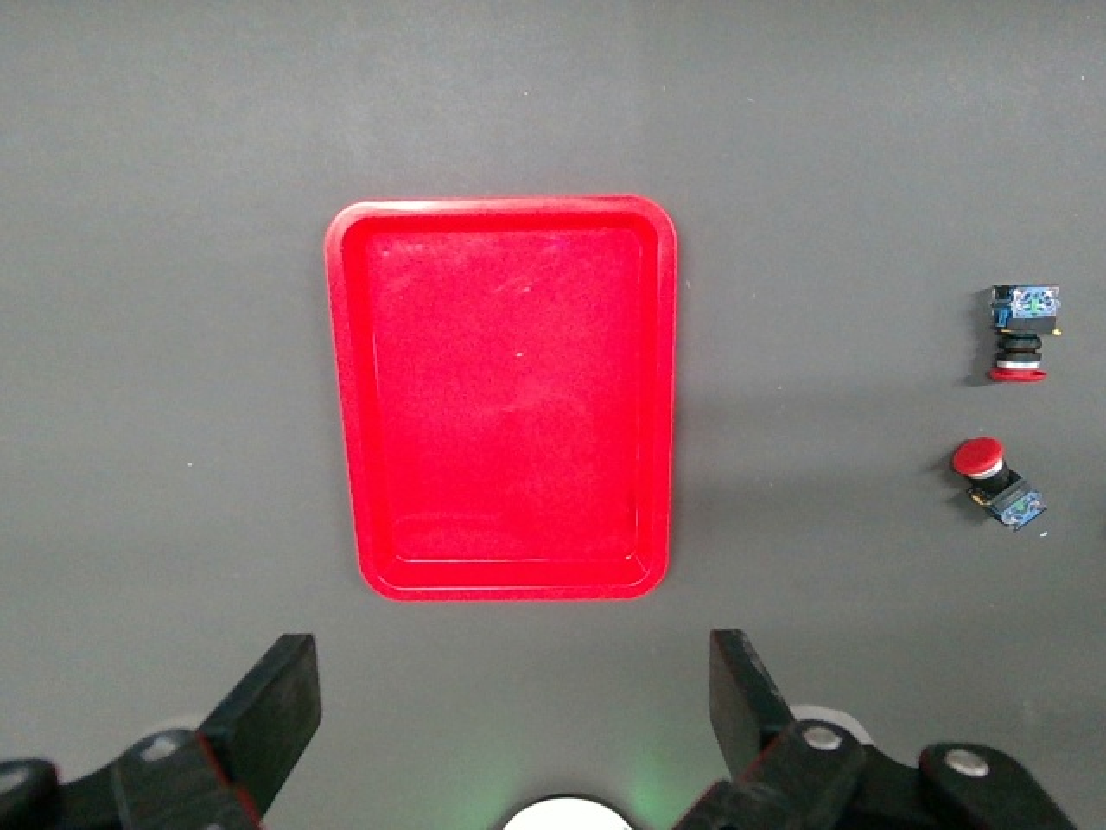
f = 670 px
[request] Determine the physical width of the red tray at (502, 398).
[reply] Maybe 0.269m.
[request] how far between the red tray at (502, 398) and the red buttons at (994, 476)
[reply] Just about 0.414m.
